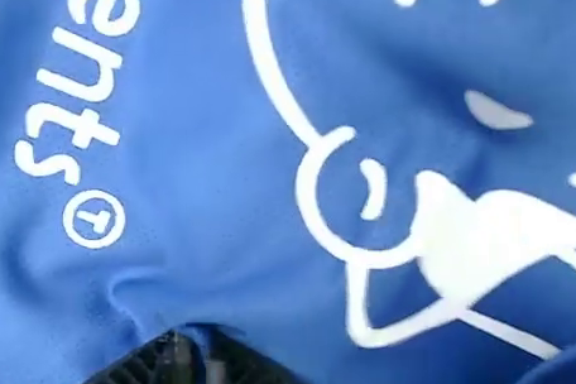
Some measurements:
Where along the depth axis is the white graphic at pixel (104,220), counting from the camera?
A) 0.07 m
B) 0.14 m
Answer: B)
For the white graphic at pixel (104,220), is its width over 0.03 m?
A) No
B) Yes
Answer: A)
